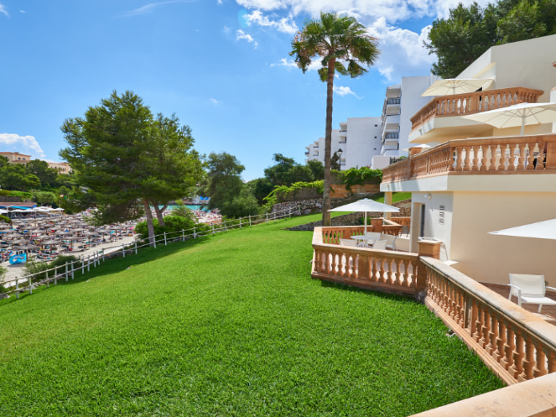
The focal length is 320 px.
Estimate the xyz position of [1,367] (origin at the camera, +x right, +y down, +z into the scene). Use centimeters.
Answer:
(-513, 294, 589)

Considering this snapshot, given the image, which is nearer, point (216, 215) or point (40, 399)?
point (40, 399)

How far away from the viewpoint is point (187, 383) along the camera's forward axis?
15.2 ft

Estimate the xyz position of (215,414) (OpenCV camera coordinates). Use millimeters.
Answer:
(-804, 2629, 4043)

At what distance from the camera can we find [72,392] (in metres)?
4.77

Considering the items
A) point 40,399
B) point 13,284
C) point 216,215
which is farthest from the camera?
point 216,215

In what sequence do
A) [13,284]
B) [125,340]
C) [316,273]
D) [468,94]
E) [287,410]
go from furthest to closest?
[13,284]
[468,94]
[316,273]
[125,340]
[287,410]

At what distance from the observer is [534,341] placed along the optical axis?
3.59 metres

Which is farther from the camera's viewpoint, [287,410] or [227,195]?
[227,195]

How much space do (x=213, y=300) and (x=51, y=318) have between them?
5.03 meters

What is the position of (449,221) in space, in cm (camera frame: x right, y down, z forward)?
(476, 35, 873)

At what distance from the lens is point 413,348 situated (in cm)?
516

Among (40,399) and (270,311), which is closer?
(40,399)

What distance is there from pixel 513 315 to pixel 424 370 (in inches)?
57.6

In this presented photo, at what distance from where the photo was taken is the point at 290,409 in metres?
4.01

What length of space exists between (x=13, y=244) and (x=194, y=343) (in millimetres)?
41903

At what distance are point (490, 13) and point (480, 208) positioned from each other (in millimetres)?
28122

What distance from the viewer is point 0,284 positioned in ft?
49.2

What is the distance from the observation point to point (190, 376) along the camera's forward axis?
15.8ft

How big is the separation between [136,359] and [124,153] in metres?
19.8

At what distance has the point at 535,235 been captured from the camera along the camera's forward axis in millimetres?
4984

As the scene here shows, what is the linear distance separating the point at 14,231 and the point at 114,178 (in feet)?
120

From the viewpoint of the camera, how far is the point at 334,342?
547cm
